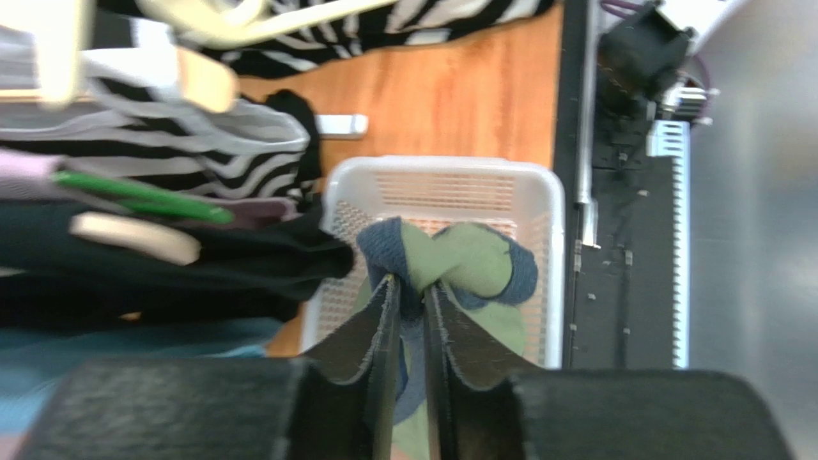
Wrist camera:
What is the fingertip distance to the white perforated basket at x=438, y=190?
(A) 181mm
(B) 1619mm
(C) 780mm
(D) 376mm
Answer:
(D) 376mm
